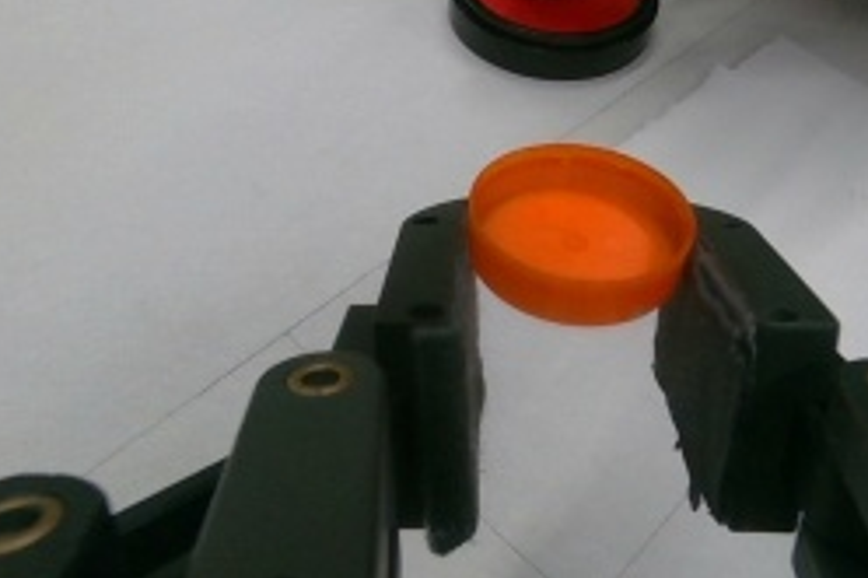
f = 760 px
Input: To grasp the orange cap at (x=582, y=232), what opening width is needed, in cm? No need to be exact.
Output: Best guess: 3 cm.
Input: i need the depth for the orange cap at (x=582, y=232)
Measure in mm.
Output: It's 111 mm away.
